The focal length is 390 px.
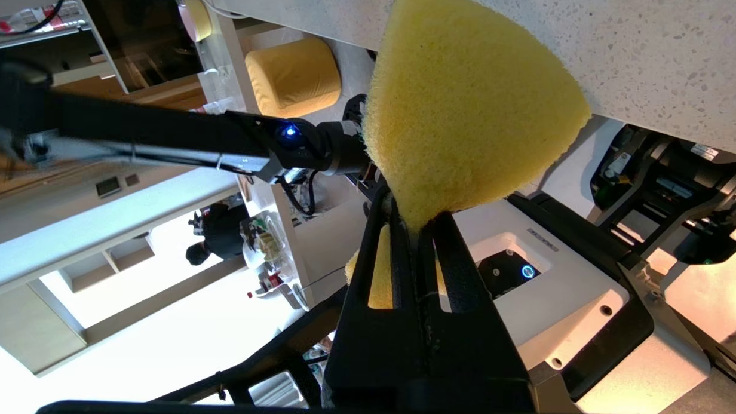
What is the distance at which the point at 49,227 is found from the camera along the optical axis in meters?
2.87

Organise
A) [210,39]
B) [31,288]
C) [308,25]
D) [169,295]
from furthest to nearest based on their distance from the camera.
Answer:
[169,295] > [31,288] > [210,39] > [308,25]

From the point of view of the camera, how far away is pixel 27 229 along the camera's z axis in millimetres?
2805

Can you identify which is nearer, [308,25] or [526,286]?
[526,286]

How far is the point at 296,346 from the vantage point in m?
0.31

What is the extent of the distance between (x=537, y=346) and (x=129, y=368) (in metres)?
3.94

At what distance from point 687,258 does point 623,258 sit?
62.6cm

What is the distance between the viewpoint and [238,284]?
3883 millimetres

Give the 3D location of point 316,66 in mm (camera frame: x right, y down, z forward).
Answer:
(-303, -819, 2260)

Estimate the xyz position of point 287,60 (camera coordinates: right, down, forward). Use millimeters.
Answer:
(-457, -834, 2197)

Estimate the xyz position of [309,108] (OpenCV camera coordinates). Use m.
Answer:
(-0.356, -0.600, 2.359)

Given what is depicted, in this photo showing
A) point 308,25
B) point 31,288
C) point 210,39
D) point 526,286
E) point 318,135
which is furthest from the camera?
point 31,288

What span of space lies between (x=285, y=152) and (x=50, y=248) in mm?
3360

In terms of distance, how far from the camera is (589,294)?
14.90 inches

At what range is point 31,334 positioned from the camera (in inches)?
123.37

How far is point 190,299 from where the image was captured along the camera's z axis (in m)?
3.74

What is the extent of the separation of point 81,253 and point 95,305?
2.860 ft

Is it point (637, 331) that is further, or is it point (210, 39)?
point (210, 39)

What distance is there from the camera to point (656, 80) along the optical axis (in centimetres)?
27.7

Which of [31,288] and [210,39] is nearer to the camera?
[210,39]

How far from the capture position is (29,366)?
3.21m

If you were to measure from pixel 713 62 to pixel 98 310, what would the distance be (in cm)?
453.2

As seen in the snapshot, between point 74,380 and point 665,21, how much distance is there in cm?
431.5
